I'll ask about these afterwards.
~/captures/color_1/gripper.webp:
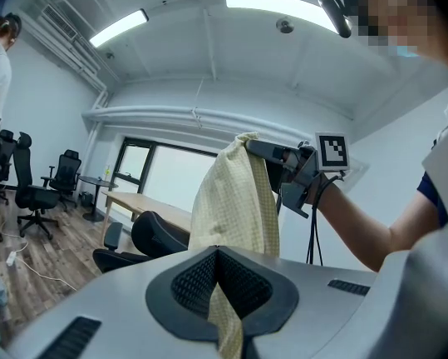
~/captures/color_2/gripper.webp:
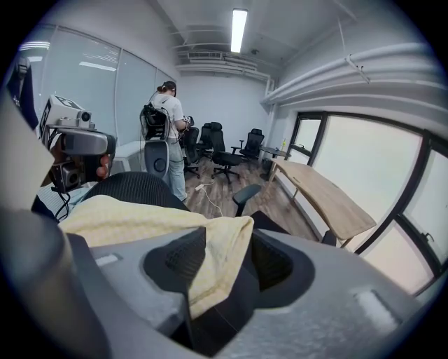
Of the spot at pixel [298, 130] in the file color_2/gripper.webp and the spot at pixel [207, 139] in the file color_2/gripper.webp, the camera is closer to the spot at pixel [298, 130] in the file color_2/gripper.webp.
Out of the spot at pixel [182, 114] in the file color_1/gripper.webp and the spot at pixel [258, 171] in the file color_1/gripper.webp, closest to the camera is the spot at pixel [258, 171] in the file color_1/gripper.webp.
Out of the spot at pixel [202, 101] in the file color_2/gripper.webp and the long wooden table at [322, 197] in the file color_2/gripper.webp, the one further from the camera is the spot at pixel [202, 101] in the file color_2/gripper.webp.
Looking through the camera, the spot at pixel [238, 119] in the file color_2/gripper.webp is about 3.41 meters away.
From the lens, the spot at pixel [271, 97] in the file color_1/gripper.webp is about 2.04 meters away.
